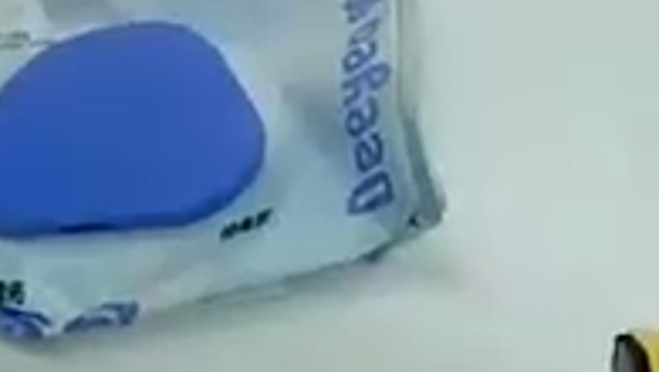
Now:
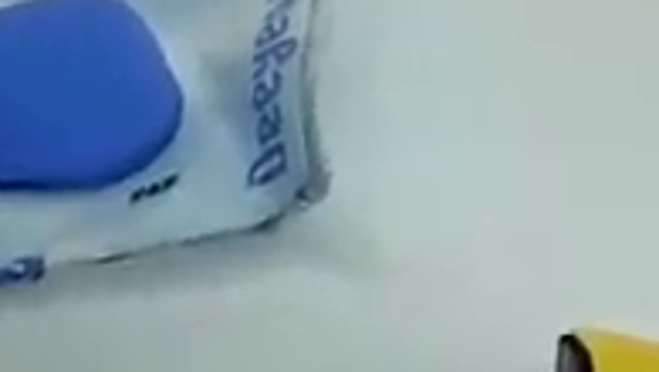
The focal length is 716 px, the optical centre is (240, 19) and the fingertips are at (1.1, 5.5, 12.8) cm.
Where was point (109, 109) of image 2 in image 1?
[189, 143]
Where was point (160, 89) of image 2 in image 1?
[241, 119]
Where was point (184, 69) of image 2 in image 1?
[264, 97]
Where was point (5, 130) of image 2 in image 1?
[77, 169]
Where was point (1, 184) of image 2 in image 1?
[79, 226]
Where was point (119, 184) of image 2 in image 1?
[208, 220]
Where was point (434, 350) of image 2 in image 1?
[552, 370]
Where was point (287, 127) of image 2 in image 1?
[390, 154]
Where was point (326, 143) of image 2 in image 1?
[435, 169]
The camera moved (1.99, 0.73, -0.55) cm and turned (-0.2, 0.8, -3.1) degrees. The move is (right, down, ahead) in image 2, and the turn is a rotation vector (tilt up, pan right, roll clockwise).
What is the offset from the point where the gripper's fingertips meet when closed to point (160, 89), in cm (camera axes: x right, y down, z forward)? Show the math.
In image 1: (241, 119)
Lens distortion: small
With the camera's turn undone = (241, 119) rotated by (0.2, -0.8, 3.1) degrees = (226, 116)
Shift in x = 226 − 160 = 66 px
Pixels from centre = 226 − 240 = -14 px
Depth = (focal length × move right − pixels from centre × move ahead) / shift = (716 × 1.99 − (-14) × (-0.55)) / 66 = (1424.84 − 7.7) / 66 = 1417.14 / 66 = 21.5 cm
Right of the camera = (x − centre x) × depth / focal length = (160 − 240) × 21.5 / 716 = -2.4 cm
Down from the camera = (y − centre y) × depth / focal length = (89 − 19) × 21.5 / 716 = 2.1 cm
Offset = (right, down, depth) − fingertips = (-2.4, 2.1, 21.5) − (1.1, 5.5, 12.8) = (-3.5, -3.4, 8.7) cm
Between the fingers? no
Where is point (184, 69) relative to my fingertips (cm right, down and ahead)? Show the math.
In image 1: (264, 97)
Lens distortion: small
With the camera's turn undone = (264, 97) rotated by (0.2, -0.8, 3.1) degrees = (250, 95)
Shift in x = 250 − 184 = 66 px
Pixels from centre = 250 − 240 = 10 px
Depth = (focal length × move right − pixels from centre × move ahead) / shift = (716 × 1.99 − 10 × (-0.55)) / 66 = (1424.84 − (-5.5)) / 66 = 1430.34 / 66 = 21.7 cm
Right of the camera = (x − centre x) × depth / focal length = (184 − 240) × 21.7 / 716 = -1.7 cm
Down from the camera = (y − centre y) × depth / focal length = (69 − 19) × 21.7 / 716 = 1.5 cm
Offset = (right, down, depth) − fingertips = (-1.7, 1.5, 21.7) − (1.1, 5.5, 12.8) = (-2.8, -4.0, 8.9) cm
Between the fingers? no
